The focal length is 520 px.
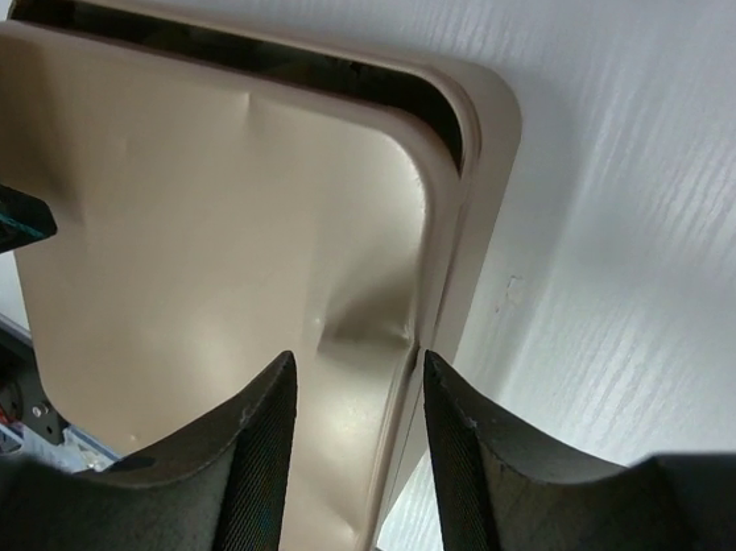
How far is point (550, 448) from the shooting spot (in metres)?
0.081

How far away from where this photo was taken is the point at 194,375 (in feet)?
0.616

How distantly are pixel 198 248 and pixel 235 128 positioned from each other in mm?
42

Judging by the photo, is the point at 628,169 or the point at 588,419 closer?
the point at 628,169

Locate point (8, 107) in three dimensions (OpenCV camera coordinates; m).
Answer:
(-0.130, -0.061, 0.184)

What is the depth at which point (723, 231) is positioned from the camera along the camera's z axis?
0.161 m

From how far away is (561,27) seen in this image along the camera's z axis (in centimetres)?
16.3

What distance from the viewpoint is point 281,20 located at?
0.205m

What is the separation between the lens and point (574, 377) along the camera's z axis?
0.646 feet

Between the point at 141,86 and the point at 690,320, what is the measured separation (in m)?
0.192

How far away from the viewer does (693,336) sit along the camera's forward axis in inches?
6.84

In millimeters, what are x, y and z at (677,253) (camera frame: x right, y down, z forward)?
(101, -7, 168)

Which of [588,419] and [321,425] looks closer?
[321,425]

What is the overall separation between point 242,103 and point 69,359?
153 mm

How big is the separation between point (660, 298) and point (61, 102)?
0.698 ft

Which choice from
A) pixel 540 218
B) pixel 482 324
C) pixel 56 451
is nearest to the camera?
pixel 540 218

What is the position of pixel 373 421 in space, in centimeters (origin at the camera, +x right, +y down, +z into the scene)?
(0.2, 4.5, 15.9)

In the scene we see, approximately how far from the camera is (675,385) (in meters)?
0.181

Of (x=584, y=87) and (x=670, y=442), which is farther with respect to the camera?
(x=670, y=442)

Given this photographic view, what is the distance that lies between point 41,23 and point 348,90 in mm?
135

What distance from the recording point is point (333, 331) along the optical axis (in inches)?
6.05

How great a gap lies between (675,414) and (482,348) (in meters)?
0.073

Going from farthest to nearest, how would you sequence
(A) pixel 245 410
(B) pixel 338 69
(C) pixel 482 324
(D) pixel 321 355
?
(C) pixel 482 324 > (D) pixel 321 355 > (B) pixel 338 69 > (A) pixel 245 410
